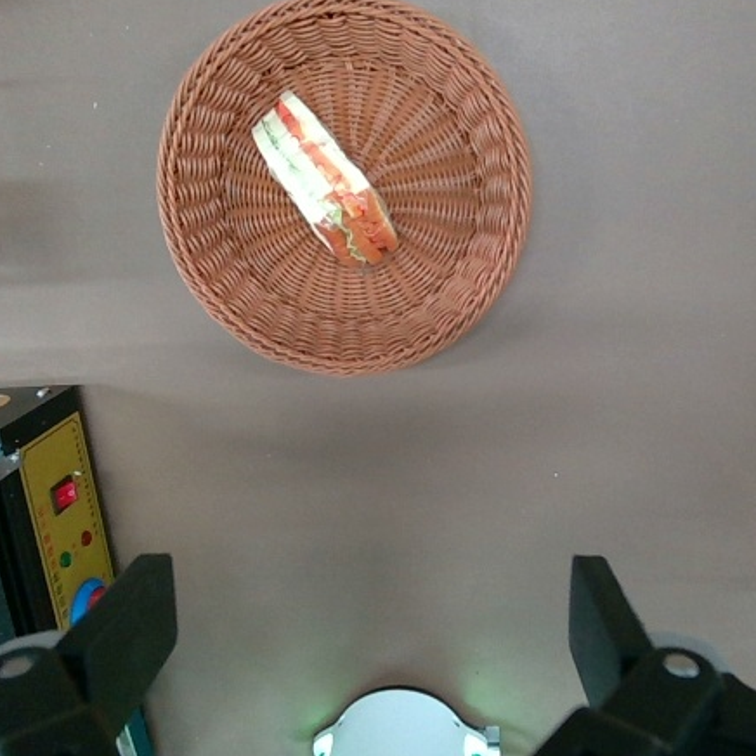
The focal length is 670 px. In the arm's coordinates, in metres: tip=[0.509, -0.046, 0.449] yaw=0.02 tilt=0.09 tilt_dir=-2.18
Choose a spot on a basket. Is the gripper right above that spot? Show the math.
Basket: at (451, 262)
Where the gripper would land: (436, 294)
Offset right in the image ≈ 0.014 m
Offset up in the image ≈ 0.026 m
Image right, in the arm's axes = (cos(yaw), sin(yaw)) = (cos(0.02), sin(0.02)) = (1.000, 0.020)
Image up, in the arm's axes = (-sin(yaw), cos(yaw)) = (-0.020, 1.000)
Move = offset right × image right + offset up × image up = 0.014 × (1.000, 0.020) + 0.026 × (-0.020, 1.000) = (0.013, 0.026) m
New position = tip + move = (0.509, -0.046) + (0.013, 0.026) = (0.522, -0.020) m
Length of the move = √(0.013² + 0.026²) = 0.029 m
Lined up (within 0.02 m)? 0.029 ≥ 0.02, so no
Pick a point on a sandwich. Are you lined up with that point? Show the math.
Sandwich: at (325, 179)
Where the gripper would land: (436, 294)
Offset right in the image ≈ -0.072 m
Offset up in the image ≈ 0.095 m
Image right, in the arm's axes = (cos(yaw), sin(yaw)) = (cos(0.02), sin(0.02)) = (1.000, 0.020)
Image up, in the arm's axes = (-sin(yaw), cos(yaw)) = (-0.020, 1.000)
Move = offset right × image right + offset up × image up = -0.072 × (1.000, 0.020) + 0.095 × (-0.020, 1.000) = (-0.074, 0.094) m
New position = tip + move = (0.509, -0.046) + (-0.074, 0.094) = (0.435, 0.048) m
Length of the move = √((-0.074)² + 0.094²) = 0.120 m
Lined up (within 0.02 m)? 0.120 ≥ 0.02, so no
